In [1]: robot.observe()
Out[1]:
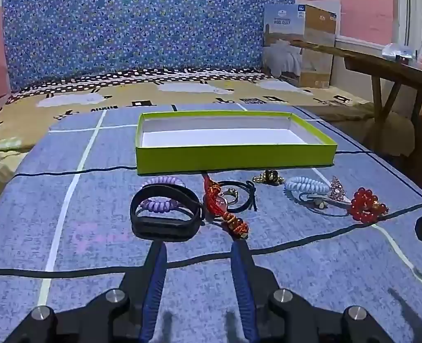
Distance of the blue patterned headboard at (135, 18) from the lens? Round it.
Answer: 1.26 metres.
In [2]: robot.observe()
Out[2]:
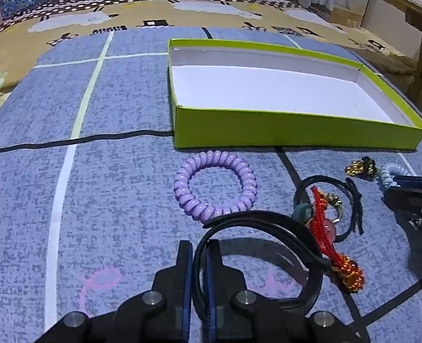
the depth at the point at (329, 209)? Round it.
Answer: I'd estimate 0.16 metres.
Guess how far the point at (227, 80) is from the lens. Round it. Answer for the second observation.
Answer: It's roughly 0.26 metres from the lens.
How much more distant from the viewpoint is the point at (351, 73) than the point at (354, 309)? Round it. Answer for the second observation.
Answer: By about 0.20 metres.
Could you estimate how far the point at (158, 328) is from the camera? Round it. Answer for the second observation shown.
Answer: About 0.06 metres from the camera.
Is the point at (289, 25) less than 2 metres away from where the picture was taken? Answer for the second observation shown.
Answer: Yes
